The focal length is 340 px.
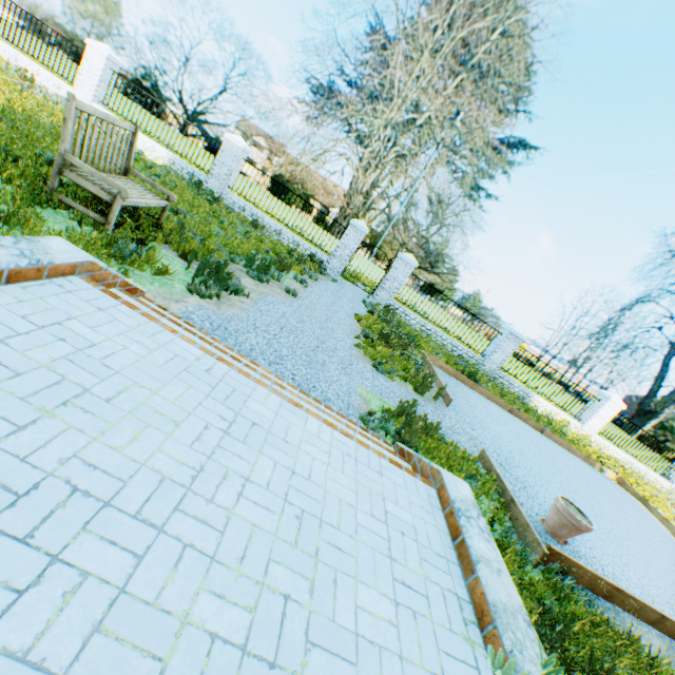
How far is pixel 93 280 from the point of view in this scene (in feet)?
8.63

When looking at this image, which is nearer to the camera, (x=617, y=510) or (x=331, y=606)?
(x=331, y=606)

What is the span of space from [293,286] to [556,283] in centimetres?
6709

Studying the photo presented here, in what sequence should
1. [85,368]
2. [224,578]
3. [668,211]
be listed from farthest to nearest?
[668,211], [85,368], [224,578]

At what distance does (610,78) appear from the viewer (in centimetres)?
4816

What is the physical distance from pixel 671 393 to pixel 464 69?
60865mm

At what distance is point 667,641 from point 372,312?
8994 millimetres

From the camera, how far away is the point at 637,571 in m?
5.13

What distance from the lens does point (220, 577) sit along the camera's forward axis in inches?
50.6

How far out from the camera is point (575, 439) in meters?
11.8

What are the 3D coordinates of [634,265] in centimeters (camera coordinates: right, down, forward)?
(4816, -1172, 5475)

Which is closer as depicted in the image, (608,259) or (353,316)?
(353,316)

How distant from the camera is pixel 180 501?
1449 mm

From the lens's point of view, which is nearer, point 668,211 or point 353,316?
point 353,316

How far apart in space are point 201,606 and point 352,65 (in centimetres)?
6870

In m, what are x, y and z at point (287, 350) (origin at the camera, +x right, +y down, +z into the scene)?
(-0.72, 0.19, 4.88)

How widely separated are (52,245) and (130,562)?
7.12 ft

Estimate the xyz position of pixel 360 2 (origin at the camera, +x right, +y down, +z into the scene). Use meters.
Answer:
(3.30, -48.74, 49.12)

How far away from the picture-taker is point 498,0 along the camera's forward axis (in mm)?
47094

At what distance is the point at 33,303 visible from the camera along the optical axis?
1947 mm

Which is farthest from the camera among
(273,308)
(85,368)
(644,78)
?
(644,78)

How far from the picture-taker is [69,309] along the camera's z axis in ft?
6.82

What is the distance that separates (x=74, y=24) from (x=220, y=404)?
67.4m
